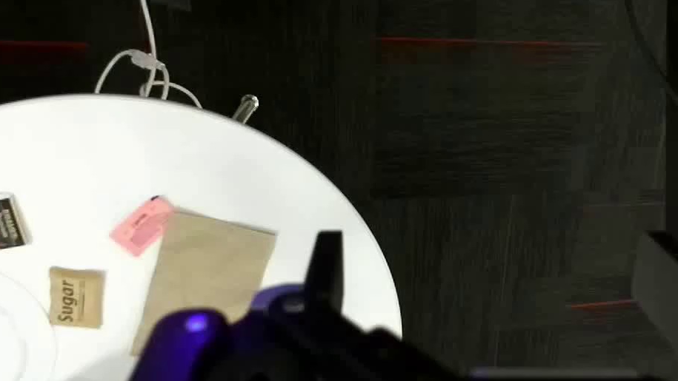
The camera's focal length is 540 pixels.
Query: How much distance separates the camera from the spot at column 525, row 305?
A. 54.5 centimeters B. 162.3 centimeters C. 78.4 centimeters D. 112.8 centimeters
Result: B. 162.3 centimeters
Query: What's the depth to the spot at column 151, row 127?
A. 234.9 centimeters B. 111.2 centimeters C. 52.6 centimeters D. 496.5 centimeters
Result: C. 52.6 centimeters
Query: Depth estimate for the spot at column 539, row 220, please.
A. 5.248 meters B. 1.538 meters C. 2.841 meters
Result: B. 1.538 meters
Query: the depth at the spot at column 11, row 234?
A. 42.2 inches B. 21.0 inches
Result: B. 21.0 inches
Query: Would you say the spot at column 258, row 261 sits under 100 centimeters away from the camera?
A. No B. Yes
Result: B. Yes
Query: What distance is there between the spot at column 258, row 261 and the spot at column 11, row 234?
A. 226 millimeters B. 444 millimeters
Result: A. 226 millimeters
